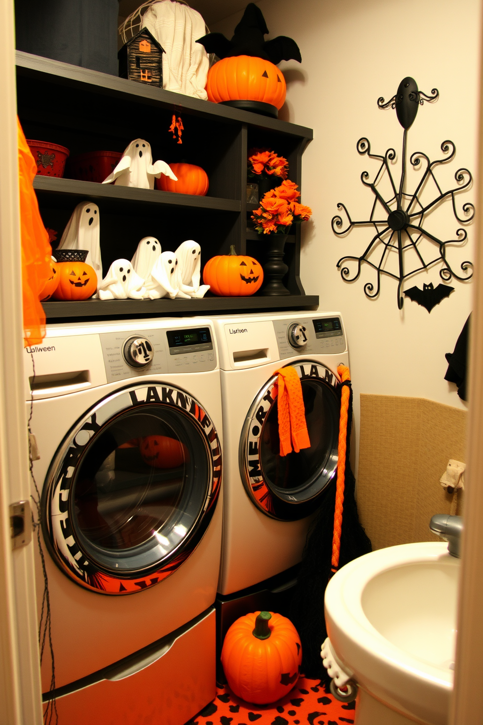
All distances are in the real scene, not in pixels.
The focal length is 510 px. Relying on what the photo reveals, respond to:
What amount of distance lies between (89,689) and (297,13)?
2.49 meters

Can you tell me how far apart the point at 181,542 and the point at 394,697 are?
0.71m

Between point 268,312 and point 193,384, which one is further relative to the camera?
point 268,312

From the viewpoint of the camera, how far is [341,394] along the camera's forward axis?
1.87 metres

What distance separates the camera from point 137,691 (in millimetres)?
1371

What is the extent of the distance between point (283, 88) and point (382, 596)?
179 centimetres

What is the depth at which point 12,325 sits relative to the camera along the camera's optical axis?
620 mm

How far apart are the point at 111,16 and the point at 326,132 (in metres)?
0.89

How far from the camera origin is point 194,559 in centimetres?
148

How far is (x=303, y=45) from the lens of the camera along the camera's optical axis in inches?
82.4

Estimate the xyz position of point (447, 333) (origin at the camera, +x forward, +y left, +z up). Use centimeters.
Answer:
(173, -70, 10)

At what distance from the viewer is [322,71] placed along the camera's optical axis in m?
2.03

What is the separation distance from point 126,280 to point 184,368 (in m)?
0.37

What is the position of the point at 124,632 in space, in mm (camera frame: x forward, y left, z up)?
(1327, 305, -707)

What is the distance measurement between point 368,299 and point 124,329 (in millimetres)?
1021

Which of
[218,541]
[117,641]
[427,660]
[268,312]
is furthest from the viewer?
[268,312]

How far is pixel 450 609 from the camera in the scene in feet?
3.89

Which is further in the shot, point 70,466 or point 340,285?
point 340,285

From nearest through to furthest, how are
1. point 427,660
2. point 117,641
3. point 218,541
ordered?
point 427,660, point 117,641, point 218,541

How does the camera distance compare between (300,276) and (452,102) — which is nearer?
(452,102)

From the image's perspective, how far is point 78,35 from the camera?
60.4 inches

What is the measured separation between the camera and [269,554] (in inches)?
68.2

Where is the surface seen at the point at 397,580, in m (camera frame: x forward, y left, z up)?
(1.17, -0.36, -0.50)
